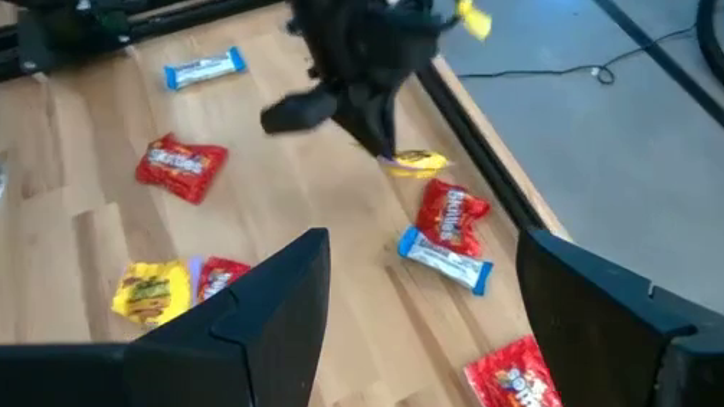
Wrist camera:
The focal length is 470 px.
To bring the red sweet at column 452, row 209 over to the yellow shiny candy wrapper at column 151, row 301, does the robot need to move it down or up in the image? down
Hey, are your fingertips off to the right of the red sweet? Yes or no? no
From the camera's view, to reach the red sweet, which way must the red packet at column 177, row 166 travel horizontally? right
Image-space vertical direction needed to move the red packet onto the yellow shiny candy wrapper: up or down? down
State which side of the image the yellow shiny candy wrapper should be moved toward to align with the gripper. right
